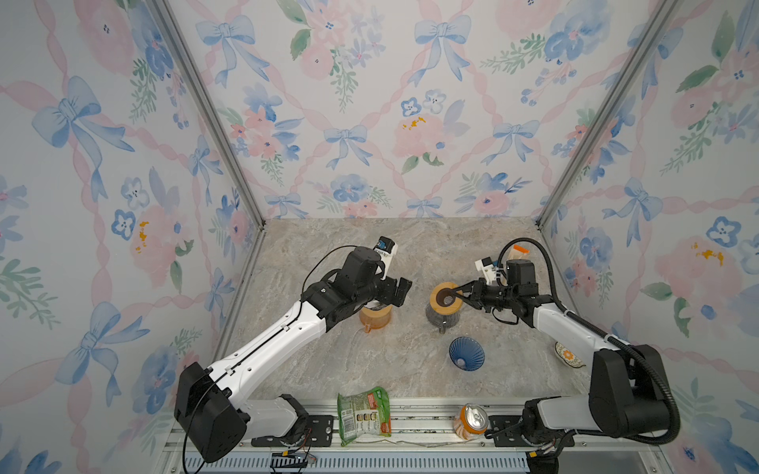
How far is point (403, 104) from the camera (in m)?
0.910
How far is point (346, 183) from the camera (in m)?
1.128
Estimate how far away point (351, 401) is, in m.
0.777
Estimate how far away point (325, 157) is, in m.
1.039
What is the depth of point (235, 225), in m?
1.082
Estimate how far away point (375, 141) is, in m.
0.994
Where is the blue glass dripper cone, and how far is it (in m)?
(467, 354), 0.847 m
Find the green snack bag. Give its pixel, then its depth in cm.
(366, 413), 75.1 cm
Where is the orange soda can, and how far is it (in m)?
(470, 415), 0.686 m
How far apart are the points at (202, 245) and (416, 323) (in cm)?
69.3
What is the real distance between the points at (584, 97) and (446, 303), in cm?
74.1
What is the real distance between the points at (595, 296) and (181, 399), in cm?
112.0
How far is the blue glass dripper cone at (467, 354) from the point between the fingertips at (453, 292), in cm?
18.2
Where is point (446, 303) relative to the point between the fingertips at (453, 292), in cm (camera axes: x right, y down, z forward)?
-2.0, 3.2, -0.7
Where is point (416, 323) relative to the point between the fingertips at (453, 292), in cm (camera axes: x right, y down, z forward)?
-9.8, 11.3, 8.5
